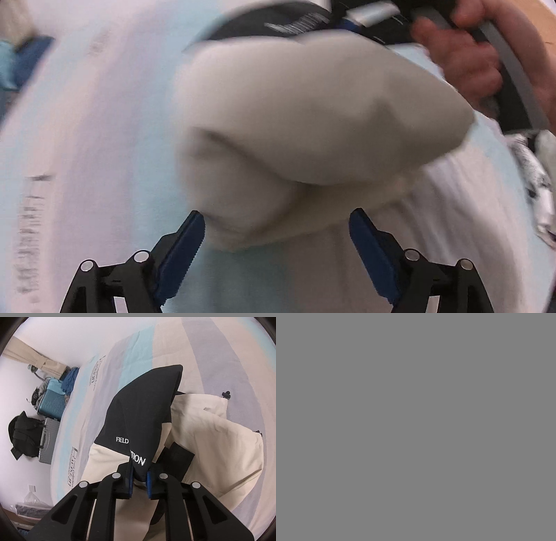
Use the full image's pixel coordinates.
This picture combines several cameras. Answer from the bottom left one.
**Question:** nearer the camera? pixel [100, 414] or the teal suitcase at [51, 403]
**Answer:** Pixel [100, 414].

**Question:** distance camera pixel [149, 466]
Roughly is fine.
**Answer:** 0.09m.

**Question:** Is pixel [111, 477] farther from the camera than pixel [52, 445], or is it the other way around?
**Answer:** Pixel [52, 445].

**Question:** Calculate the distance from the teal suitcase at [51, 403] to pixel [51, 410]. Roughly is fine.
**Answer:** 0.07m.

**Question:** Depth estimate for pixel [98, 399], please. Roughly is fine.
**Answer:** 0.41m.

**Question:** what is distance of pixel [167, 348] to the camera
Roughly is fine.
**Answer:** 0.27m.

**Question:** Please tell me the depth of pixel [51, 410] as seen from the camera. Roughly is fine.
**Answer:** 0.67m.

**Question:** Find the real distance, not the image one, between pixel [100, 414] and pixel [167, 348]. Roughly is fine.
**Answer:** 0.34m.

